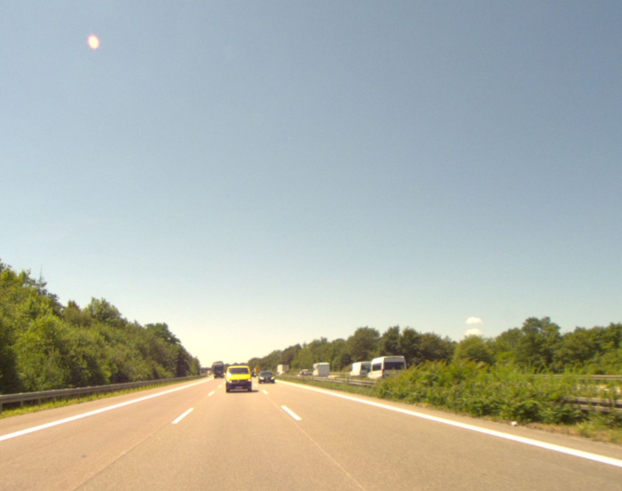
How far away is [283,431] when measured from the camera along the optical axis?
1249cm

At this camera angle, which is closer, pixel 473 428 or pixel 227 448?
pixel 227 448

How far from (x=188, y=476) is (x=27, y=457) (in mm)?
4183

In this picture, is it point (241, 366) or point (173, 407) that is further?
point (241, 366)

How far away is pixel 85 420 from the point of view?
51.1 ft

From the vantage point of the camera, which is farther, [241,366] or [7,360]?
[241,366]

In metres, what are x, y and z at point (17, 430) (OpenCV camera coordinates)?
(-8.78, 5.28, 13.08)

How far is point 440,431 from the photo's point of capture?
40.5 ft

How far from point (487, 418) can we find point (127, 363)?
2078 inches

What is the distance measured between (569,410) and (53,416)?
17368 millimetres

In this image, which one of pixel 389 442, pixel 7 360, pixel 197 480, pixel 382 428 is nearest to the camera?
pixel 197 480

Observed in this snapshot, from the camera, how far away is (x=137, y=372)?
202ft

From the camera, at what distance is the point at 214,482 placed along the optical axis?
21.9ft

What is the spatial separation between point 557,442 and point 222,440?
7.15 metres

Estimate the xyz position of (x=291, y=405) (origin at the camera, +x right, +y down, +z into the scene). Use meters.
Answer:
(-0.87, 6.89, 21.10)

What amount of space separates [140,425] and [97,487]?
829cm

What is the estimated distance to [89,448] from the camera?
32.0 feet

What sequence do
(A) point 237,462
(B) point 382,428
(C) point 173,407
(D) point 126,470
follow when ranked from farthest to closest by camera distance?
(C) point 173,407, (B) point 382,428, (A) point 237,462, (D) point 126,470

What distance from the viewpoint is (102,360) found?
4533 centimetres

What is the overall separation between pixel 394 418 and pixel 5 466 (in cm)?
1112

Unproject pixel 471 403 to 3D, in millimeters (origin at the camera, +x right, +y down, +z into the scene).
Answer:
(4792, 4769, 15302)

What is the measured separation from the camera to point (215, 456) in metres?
8.62

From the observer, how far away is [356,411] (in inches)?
721
